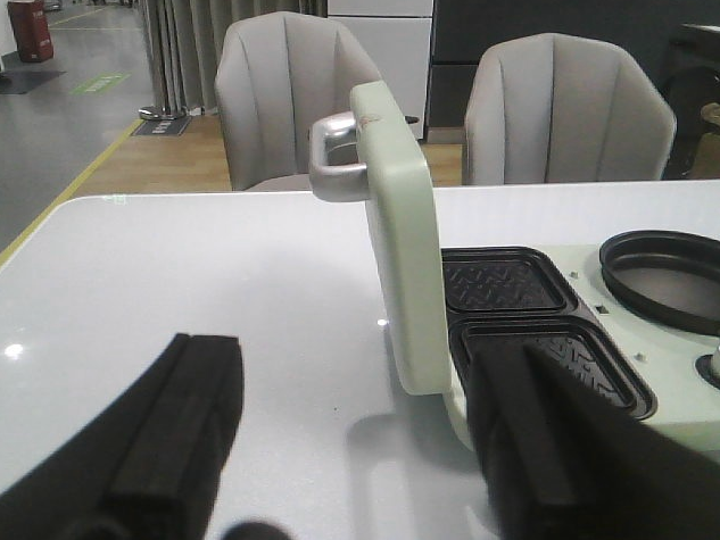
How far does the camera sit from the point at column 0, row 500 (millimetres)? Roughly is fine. 67 mm or so.
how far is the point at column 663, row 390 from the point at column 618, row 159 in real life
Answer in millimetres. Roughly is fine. Estimated: 1028 mm.
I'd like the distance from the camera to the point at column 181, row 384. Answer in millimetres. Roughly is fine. 94 mm from the camera.
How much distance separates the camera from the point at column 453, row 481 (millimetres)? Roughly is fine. It's roughly 418 mm from the lens.
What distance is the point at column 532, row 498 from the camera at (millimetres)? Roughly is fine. 78 mm.
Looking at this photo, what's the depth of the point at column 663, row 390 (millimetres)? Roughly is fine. I'd estimate 415 mm.
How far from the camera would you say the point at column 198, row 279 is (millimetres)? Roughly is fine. Approximately 653 mm.
